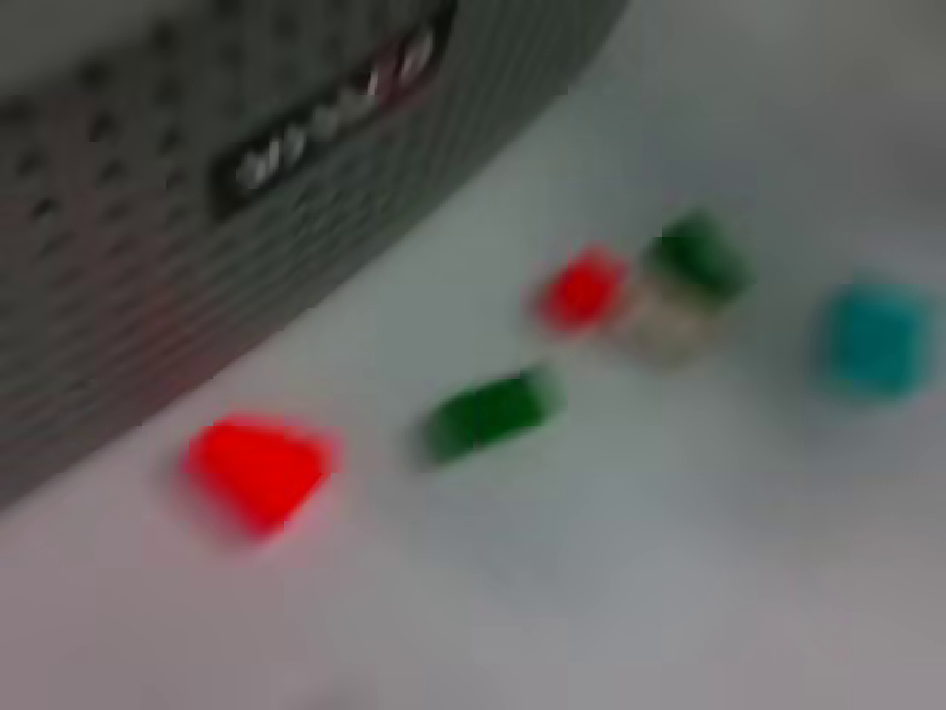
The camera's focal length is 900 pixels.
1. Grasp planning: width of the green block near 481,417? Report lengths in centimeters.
Around 1.6cm.
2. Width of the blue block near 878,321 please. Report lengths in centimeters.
Around 3.7cm.
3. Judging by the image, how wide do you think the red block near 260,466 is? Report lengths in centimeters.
Around 3.0cm.
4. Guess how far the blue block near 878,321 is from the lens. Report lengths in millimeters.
Around 299mm.
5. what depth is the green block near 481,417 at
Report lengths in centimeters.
Around 25.2cm.
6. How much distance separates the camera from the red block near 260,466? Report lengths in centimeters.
Around 23.0cm.
